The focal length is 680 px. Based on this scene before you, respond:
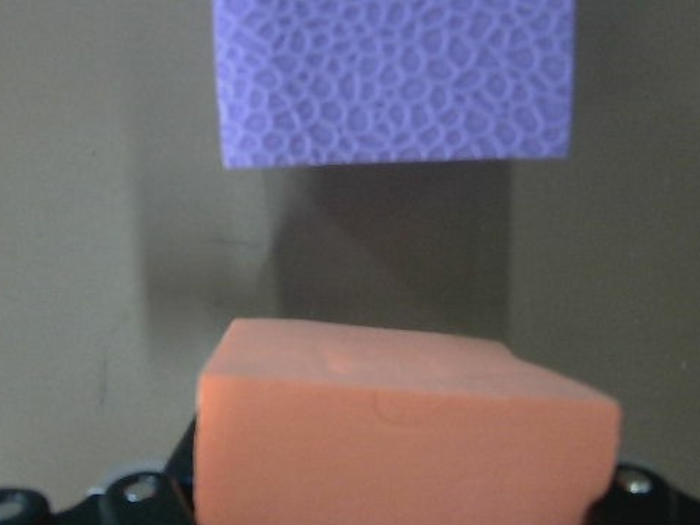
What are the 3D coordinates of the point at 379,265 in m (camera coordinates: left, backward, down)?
(-0.008, -0.180, 0.001)

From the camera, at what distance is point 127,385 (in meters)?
0.183

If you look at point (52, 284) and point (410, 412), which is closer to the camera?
point (410, 412)

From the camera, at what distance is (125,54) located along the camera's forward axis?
169mm

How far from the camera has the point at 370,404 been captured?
99mm

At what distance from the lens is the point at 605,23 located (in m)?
0.172

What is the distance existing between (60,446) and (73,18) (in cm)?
11.5

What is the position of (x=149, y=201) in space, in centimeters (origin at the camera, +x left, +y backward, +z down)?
(5.3, -17.5, -1.6)

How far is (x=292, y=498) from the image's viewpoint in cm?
9.8

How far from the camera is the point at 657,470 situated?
0.192 metres

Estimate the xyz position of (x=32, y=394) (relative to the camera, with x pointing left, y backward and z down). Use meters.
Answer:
(0.088, -0.183, 0.036)

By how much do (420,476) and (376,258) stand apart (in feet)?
0.284

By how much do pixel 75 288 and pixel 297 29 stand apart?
0.107 metres

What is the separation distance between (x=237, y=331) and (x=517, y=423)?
0.230 ft

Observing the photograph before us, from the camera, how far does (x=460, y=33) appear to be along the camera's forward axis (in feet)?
0.362

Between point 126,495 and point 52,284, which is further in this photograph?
point 52,284

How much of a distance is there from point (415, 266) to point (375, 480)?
88 millimetres

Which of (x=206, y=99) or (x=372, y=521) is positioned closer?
(x=372, y=521)

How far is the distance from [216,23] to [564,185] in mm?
107

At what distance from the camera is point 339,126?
0.111 metres

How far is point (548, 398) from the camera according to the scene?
10.3cm
